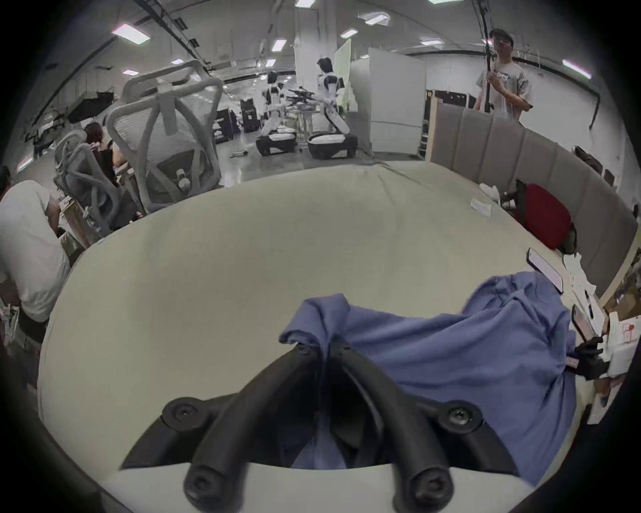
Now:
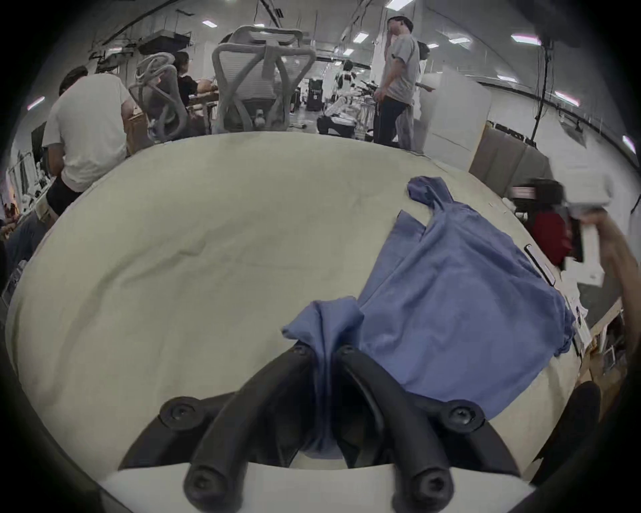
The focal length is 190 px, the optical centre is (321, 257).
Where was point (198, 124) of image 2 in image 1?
[128, 199]
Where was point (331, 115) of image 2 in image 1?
[268, 133]
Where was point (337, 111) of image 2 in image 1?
[274, 126]
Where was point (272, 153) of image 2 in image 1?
[193, 255]
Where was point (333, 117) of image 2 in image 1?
[270, 135]
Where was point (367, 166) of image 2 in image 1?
[315, 233]
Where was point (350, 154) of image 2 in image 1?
[289, 213]
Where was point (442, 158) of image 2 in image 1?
[392, 143]
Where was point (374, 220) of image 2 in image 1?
hidden
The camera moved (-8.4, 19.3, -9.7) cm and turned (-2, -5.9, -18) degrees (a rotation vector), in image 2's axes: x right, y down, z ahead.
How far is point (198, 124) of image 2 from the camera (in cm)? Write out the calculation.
In image 1: (128, 199)
Lens distortion: too large to triangulate
Depth ~ 90.0 cm
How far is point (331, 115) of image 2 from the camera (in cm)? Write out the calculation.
In image 1: (268, 133)
Lens distortion: too large to triangulate
Depth ~ 286.3 cm
